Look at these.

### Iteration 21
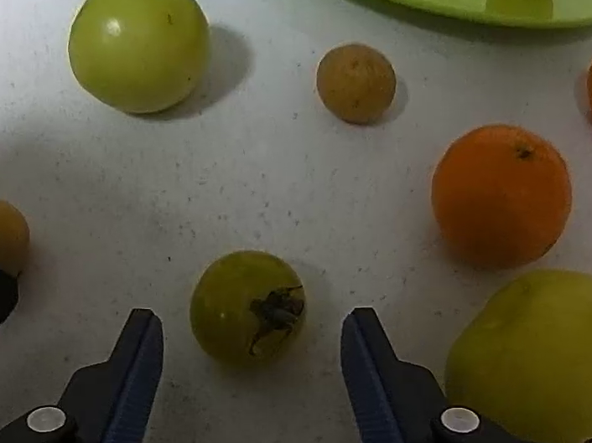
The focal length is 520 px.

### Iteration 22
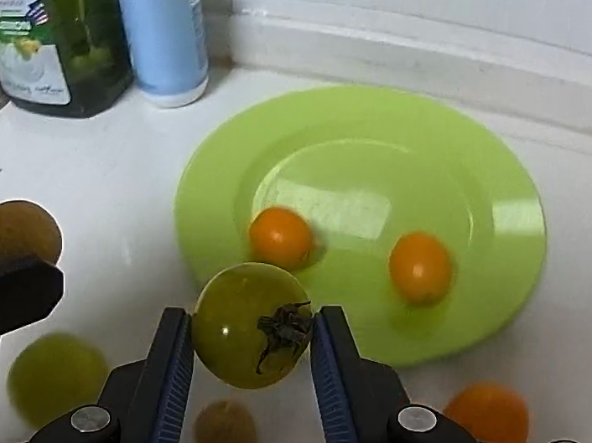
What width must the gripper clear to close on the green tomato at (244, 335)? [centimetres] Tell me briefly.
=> 3 centimetres wide.

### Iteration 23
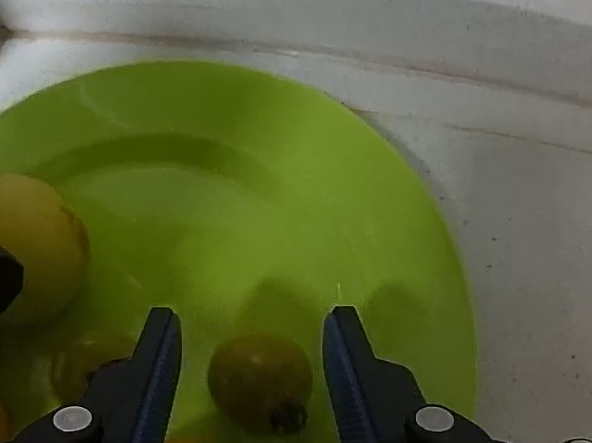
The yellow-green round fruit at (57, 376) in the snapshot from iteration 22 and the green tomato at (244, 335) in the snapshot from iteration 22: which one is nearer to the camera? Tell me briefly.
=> Closer: the green tomato
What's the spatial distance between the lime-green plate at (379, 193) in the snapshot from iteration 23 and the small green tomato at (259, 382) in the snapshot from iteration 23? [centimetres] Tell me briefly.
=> ~7 centimetres
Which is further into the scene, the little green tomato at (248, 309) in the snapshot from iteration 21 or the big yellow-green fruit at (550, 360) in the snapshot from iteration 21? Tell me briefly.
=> the little green tomato
